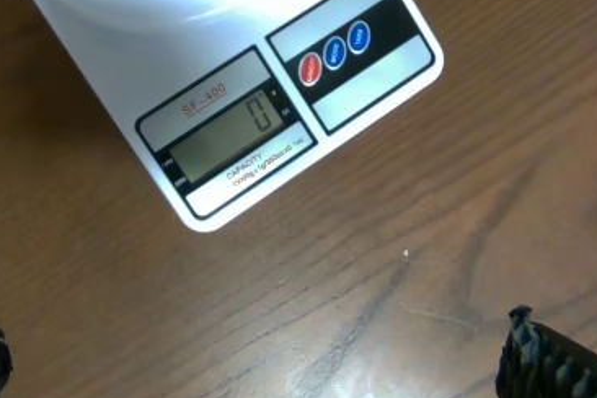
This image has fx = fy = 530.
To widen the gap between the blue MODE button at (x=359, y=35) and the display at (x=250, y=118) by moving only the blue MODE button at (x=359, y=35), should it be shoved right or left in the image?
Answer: right
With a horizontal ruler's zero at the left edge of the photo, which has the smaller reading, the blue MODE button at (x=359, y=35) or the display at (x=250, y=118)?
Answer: the display
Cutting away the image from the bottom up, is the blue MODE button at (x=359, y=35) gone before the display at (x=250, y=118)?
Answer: no
